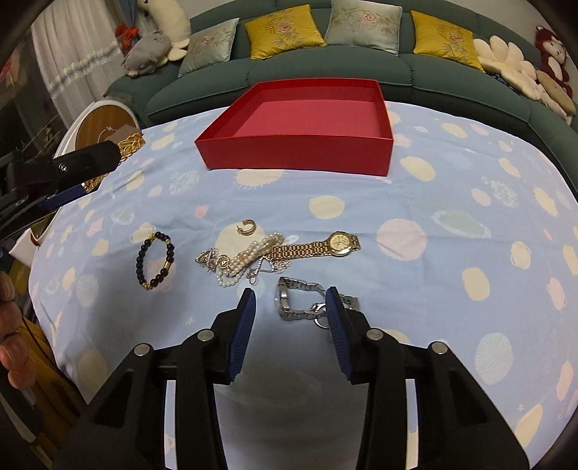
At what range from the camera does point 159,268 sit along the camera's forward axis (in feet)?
0.675

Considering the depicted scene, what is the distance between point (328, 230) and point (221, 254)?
0.102m

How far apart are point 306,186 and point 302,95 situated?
0.267m

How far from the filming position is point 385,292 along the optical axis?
0.513 feet

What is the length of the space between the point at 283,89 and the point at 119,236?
0.396 meters

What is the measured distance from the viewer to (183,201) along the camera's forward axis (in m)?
0.263

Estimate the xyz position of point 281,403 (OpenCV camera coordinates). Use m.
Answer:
(-0.005, 0.115, 0.120)

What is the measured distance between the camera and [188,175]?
0.299m

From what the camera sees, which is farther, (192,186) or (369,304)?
(192,186)

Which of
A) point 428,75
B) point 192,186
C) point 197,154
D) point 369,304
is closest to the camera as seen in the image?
point 369,304

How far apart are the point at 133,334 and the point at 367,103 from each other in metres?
0.498

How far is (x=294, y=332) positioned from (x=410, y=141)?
288mm

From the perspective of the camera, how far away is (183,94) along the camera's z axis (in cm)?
89.5

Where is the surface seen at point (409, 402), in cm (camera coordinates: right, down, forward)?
(8.2, 11.5, 10.3)

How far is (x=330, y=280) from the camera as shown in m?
0.171

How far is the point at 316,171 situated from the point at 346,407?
0.765 ft

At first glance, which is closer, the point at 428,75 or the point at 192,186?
the point at 192,186

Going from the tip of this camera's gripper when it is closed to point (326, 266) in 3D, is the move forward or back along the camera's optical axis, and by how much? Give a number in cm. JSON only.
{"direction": "forward", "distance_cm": 5.0}

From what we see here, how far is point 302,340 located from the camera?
5.81 inches

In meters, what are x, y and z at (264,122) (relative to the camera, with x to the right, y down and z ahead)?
(-0.044, -0.195, 0.352)

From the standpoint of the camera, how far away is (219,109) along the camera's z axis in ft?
1.455

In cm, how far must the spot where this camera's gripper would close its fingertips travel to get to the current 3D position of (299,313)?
3.5

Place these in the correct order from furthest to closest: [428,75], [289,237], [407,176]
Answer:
[428,75] → [407,176] → [289,237]

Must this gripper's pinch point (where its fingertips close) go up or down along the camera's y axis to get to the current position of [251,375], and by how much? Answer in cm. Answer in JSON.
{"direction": "down", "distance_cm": 6.5}

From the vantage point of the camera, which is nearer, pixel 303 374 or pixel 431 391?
pixel 431 391

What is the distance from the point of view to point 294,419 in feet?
0.367

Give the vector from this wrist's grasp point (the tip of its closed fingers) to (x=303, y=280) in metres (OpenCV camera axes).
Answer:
(0.010, 0.000, 0.046)
